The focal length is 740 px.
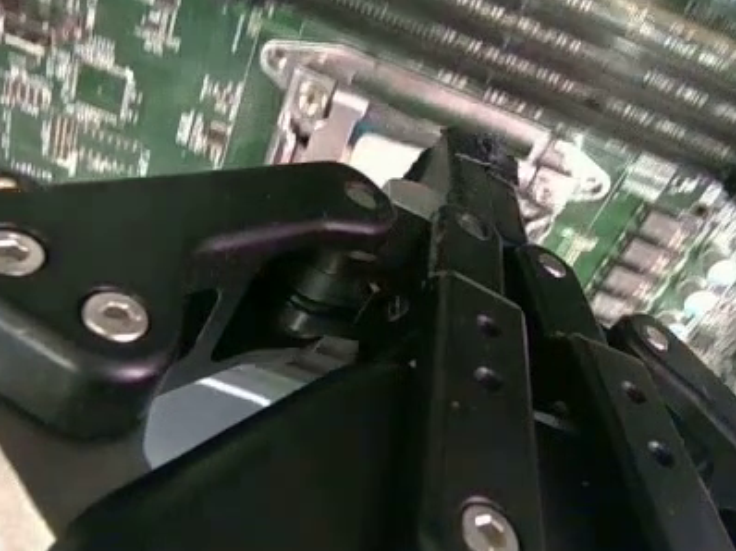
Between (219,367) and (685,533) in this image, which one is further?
(219,367)

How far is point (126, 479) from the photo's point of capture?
7.1cm

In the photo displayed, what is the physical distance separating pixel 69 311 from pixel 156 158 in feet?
0.52

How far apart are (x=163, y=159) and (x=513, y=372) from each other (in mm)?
162

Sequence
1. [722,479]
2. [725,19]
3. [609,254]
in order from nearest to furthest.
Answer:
[722,479]
[725,19]
[609,254]

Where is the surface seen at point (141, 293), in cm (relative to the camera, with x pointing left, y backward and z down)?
(2.3, -7.6, 0.2)

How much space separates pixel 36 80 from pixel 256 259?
15.2 centimetres

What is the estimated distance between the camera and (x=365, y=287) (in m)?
0.11

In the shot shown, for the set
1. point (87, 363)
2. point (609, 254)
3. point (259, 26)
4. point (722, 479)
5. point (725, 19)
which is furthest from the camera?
point (609, 254)

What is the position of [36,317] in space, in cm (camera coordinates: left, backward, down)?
(3.0, -6.8, 0.4)

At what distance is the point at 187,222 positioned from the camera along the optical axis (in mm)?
88

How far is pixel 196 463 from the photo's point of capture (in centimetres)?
6.7

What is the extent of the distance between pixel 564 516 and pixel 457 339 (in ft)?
0.07

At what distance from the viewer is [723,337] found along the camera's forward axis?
22.7 cm

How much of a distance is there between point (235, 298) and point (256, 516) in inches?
1.50

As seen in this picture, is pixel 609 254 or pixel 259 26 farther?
pixel 609 254

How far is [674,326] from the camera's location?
0.727ft

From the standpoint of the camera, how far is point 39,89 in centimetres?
21.3

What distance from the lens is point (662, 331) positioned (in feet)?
0.40

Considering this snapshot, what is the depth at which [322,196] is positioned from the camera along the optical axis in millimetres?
105

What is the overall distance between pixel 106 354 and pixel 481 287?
50mm

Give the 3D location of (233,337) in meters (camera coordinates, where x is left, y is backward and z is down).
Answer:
(0.019, -0.105, 0.009)
